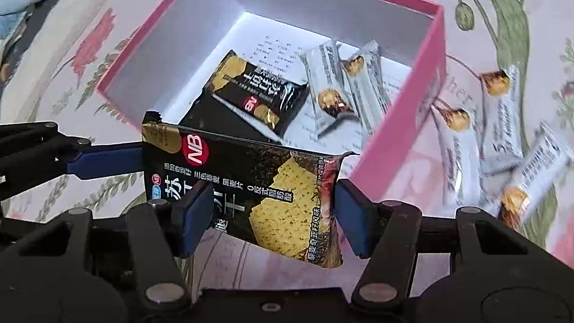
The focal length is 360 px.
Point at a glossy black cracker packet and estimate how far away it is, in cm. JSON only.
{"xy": [271, 192], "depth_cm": 15.4}
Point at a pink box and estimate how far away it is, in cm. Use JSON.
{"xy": [265, 10], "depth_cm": 43.8}
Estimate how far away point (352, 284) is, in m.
0.277
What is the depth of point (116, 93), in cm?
38.1
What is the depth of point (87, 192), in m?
0.445
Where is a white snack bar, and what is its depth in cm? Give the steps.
Position in the image: (362, 67)
Edge pixels: (350, 93), (382, 83)
Apparent size = sqrt((382 - 350)**2 + (93 - 83)**2) = 34 px
Physical size ~ 3.2 cm
Distance = focal length * physical size / apparent size = 360 * 3.2 / 34 = 33.9 cm
